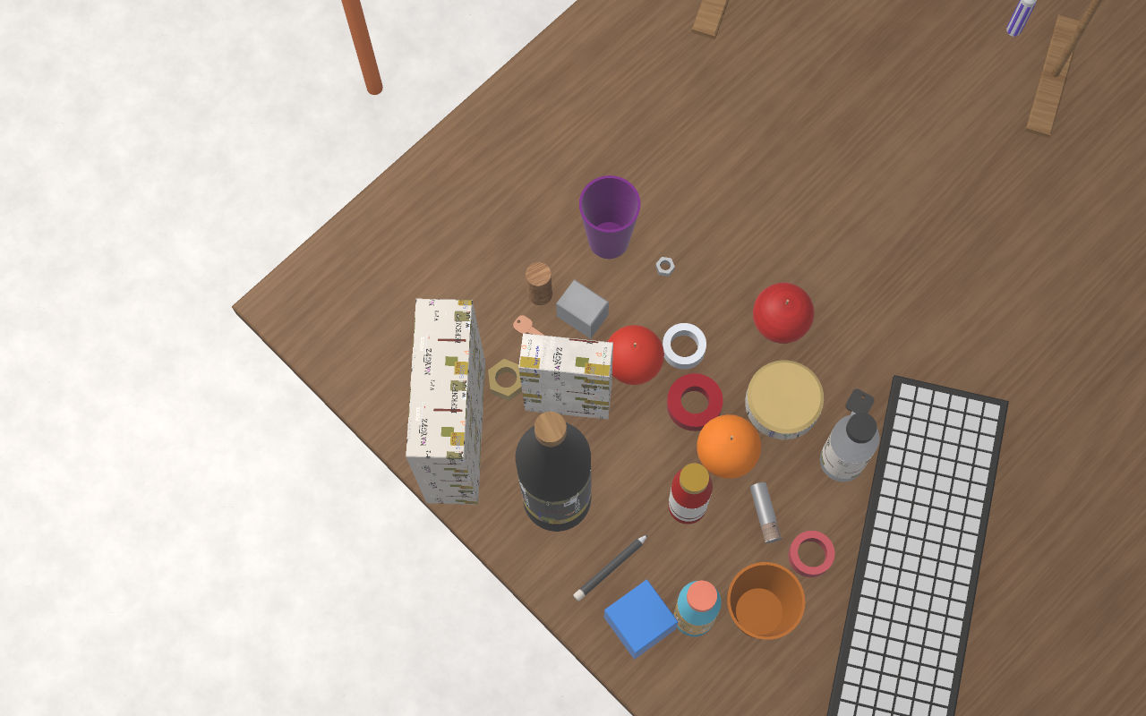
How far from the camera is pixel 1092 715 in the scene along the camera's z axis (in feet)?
5.70

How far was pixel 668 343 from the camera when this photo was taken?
72.76 inches

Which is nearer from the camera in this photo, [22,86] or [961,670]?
[961,670]

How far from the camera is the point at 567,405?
1806 mm

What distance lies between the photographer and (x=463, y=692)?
2.50 m

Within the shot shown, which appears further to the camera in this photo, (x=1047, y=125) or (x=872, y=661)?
(x=1047, y=125)

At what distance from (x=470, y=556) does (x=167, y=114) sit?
3.073 ft

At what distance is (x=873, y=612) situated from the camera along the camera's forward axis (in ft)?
5.77

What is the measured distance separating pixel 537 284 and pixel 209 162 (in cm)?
114.6

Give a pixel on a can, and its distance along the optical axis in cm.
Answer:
(784, 399), 181.0 cm

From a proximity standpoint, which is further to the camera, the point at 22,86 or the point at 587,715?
the point at 22,86

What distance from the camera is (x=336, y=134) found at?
2.79m

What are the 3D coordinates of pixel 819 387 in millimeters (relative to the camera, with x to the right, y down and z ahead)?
(274, 33, 1814)

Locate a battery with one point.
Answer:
(765, 512)

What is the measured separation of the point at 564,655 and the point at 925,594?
0.88m

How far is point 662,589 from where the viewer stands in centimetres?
178.3

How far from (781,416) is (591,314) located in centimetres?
23.9

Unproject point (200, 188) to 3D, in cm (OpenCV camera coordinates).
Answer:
(-62.9, -28.7, 276.5)

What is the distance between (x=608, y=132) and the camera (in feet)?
6.39
